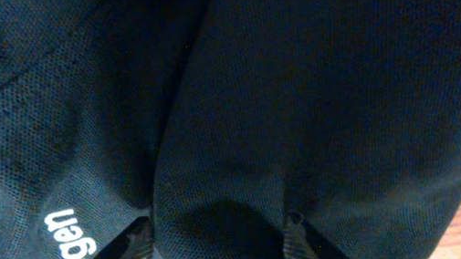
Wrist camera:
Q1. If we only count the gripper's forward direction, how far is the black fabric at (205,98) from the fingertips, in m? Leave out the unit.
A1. 0.022

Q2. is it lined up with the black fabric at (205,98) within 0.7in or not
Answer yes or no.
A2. No

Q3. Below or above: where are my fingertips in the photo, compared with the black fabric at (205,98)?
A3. Below

